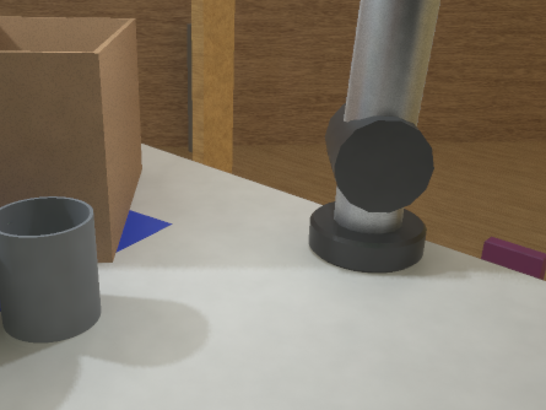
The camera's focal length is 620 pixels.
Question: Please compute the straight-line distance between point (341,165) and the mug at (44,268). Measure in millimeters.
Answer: 298 millimetres.

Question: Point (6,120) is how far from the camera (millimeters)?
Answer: 586 millimetres.

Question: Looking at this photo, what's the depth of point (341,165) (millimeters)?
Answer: 621 millimetres.

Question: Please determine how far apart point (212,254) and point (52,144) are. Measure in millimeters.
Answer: 207 millimetres.

